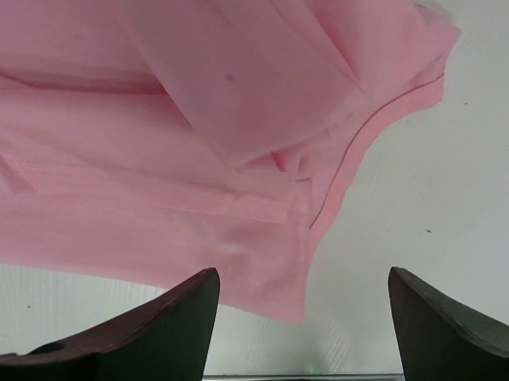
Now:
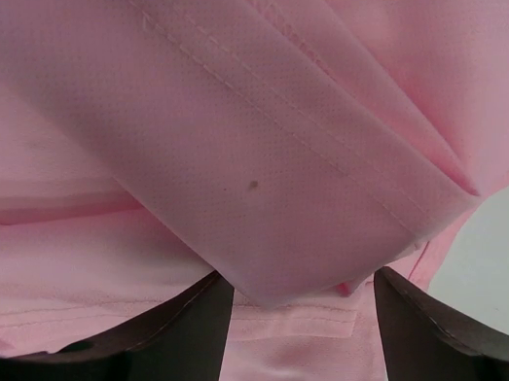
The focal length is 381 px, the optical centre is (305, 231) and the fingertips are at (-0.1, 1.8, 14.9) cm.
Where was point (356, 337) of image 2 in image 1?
[288, 225]
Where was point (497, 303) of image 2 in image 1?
[391, 226]
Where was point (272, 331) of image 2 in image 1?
[226, 210]
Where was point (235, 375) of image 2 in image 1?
[194, 246]
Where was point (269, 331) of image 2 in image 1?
[224, 210]
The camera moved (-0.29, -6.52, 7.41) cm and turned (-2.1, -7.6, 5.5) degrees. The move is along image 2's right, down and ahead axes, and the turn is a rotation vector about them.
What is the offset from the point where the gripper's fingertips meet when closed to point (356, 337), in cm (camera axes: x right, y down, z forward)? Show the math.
Same point in image 1: (288, 225)
Lens distortion: small
With the camera's turn undone = (288, 225) rotated by (2.1, 7.6, -5.5) degrees = (337, 210)
Parallax in y = 210 - 337 = -127 px
Pixels from centre = 210 - 231 = -21 px
Depth = (focal length * move down - pixels from centre * move ahead) / parallax = (381 * (-6.52) - (-21) * 7.41) / (-127) = (-2484.12 - (-155.61)) / (-127) = -2328.51 / (-127) = 18.3 cm
Right of the camera = (x - centre x) * depth / focal length = (356 - 305) * 18.3 / 381 = 2.4 cm
Down from the camera = (y - centre y) * depth / focal length = (337 - 231) * 18.3 / 381 = 5.1 cm
Offset = (right, down, depth) - fingertips = (2.4, 5.1, 18.3) - (-0.1, 1.8, 14.9) = (2.5, 3.3, 3.4) cm
Between the fingers? no
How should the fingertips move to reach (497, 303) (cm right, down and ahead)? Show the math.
Same point in image 1: (391, 226)
Lens distortion: small
With the camera's turn undone = (391, 226) rotated by (2.1, 7.6, -5.5) degrees = (445, 200)
Parallax in y = 200 - 303 = -103 px
Pixels from centre = 200 - 231 = -31 px
Depth = (focal length * move down - pixels from centre * move ahead) / parallax = (381 * (-6.52) - (-31) * 7.41) / (-103) = (-2484.12 - (-229.71)) / (-103) = -2254.41 / (-103) = 21.9 cm
Right of the camera = (x - centre x) * depth / focal length = (497 - 305) * 21.9 / 381 = 11.0 cm
Down from the camera = (y - centre y) * depth / focal length = (303 - 231) * 21.9 / 381 = 4.1 cm
Offset = (right, down, depth) - fingertips = (11.0, 4.1, 21.9) - (-0.1, 1.8, 14.9) = (11.1, 2.3, 7.0) cm
Between the fingers? no
